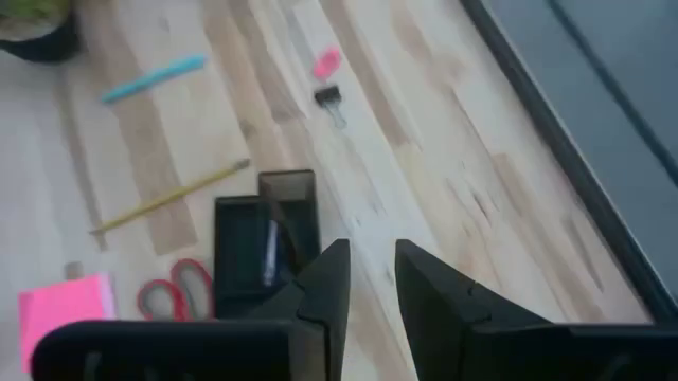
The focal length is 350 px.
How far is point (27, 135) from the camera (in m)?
0.396
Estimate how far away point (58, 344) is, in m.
0.036
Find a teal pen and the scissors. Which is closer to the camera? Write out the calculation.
Teal pen: pixel (189, 64), depth ≈ 45.5 cm
Scissors: pixel (186, 268), depth ≈ 37.6 cm
Compare the depths: 37.6 < 45.5
Closer: scissors
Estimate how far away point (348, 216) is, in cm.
42.1
